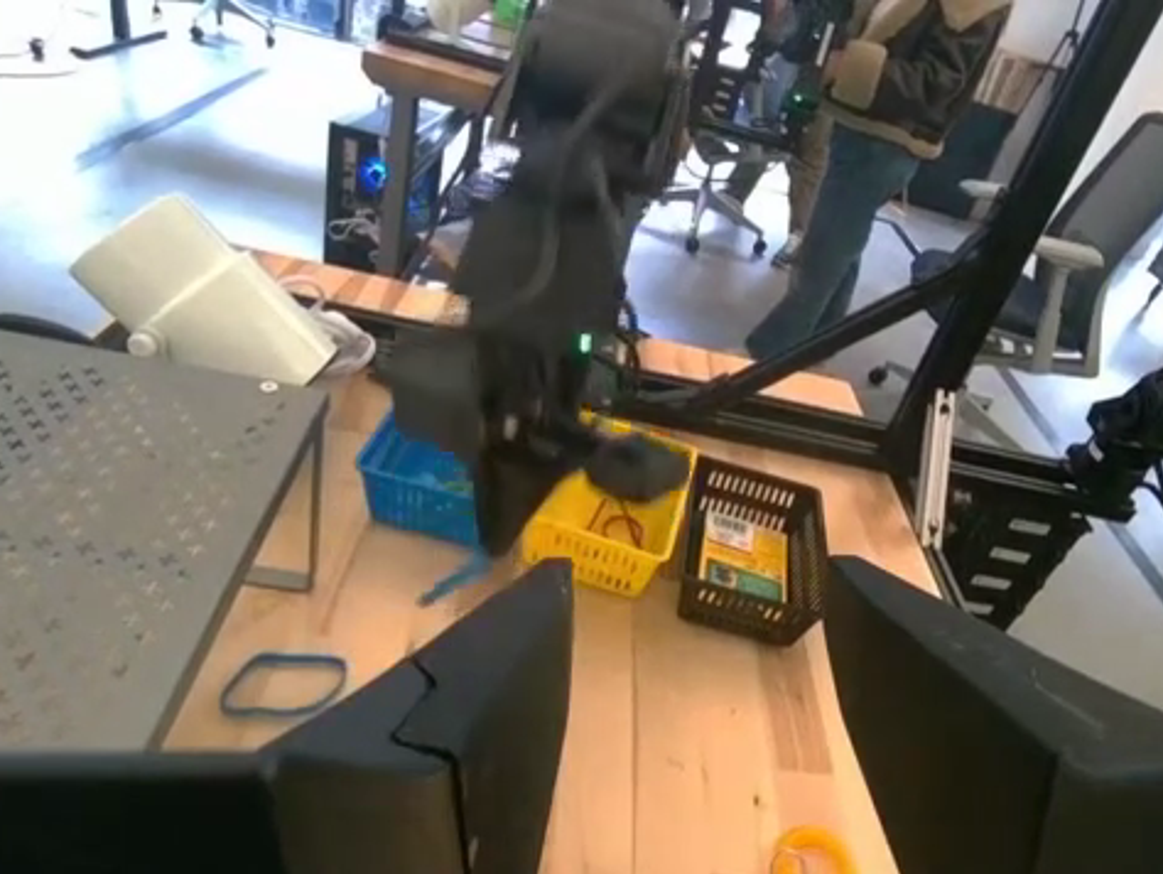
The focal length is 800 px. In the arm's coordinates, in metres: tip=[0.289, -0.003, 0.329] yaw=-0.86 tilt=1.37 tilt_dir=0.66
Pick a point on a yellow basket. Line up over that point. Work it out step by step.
Yellow basket: pixel (568, 531)
Spot straight below the gripper: below the image
Error right in the image ≈ 0.003 m
Error up in the image ≈ 0.356 m
Image right, in the arm's axes = (cos(yaw), sin(yaw)) = (cos(-0.86), sin(-0.86)) = (0.652, -0.758)
Image up, in the arm's axes = (-sin(yaw), cos(yaw)) = (0.758, 0.652)
Move = error right × image right + error up × image up = 0.003 × (0.652, -0.758) + 0.356 × (0.758, 0.652) = (0.272, 0.230) m
New position = tip + move = (0.289, -0.003) + (0.272, 0.230) = (0.561, 0.227) m
Distance to move = √(0.272² + 0.230²) = 0.356 m
Lined up already (within 0.02 m)? 0.356 ≥ 0.02, so no
